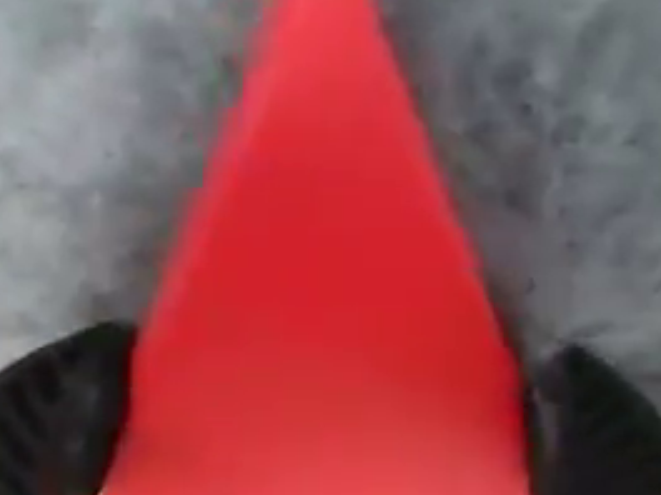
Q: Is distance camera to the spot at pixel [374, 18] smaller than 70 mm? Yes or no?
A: no
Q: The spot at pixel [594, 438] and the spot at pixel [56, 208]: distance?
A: about 56 mm
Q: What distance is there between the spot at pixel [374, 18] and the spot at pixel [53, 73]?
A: about 31 mm
